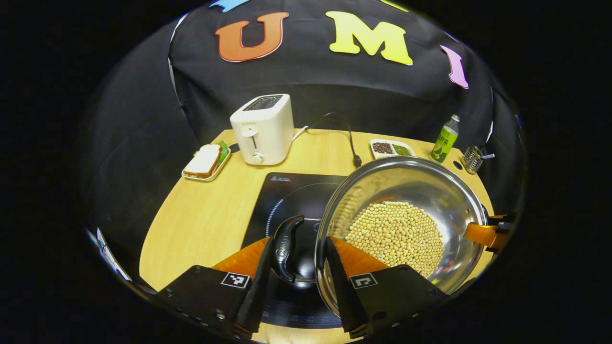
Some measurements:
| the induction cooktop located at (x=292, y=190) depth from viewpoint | 27.7 cm |
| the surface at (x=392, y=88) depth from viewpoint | 43.4 cm |
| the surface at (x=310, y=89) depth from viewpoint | 48.7 cm |
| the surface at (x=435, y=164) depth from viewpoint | 16.6 cm |
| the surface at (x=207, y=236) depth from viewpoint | 24.0 cm |
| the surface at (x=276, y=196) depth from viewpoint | 26.8 cm |
